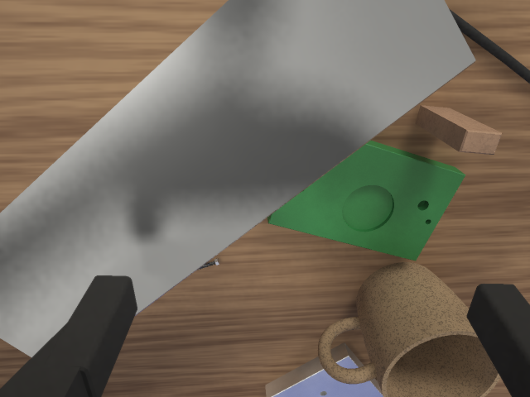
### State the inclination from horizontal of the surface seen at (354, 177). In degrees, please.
0

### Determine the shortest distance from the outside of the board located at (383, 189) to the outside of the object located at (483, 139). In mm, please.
20

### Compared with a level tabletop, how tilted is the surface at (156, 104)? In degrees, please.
0

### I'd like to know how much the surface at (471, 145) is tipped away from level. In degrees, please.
0

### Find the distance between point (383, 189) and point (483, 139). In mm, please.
76

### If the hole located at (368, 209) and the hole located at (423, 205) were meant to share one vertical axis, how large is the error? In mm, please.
40

